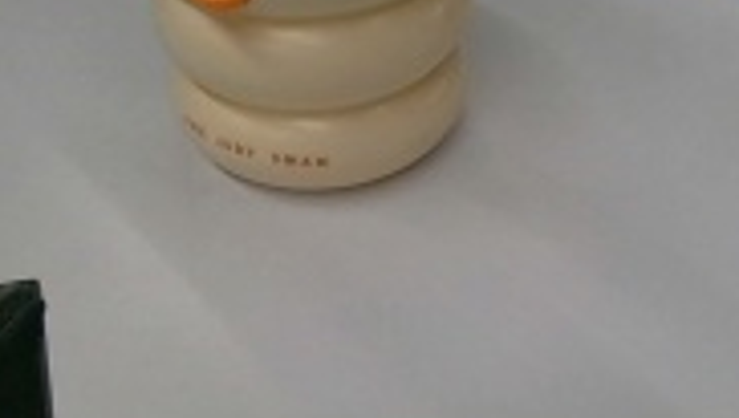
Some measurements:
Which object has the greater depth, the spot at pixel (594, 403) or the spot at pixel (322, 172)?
The spot at pixel (322, 172) lies farther out.
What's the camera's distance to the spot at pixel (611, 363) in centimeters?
I'd say 24.2 cm.
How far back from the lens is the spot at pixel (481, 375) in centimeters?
Maybe 24.1 cm.
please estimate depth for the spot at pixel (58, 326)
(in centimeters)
I'd say 26.1 cm.
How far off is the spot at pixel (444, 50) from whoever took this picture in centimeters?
27.6 cm from the camera.
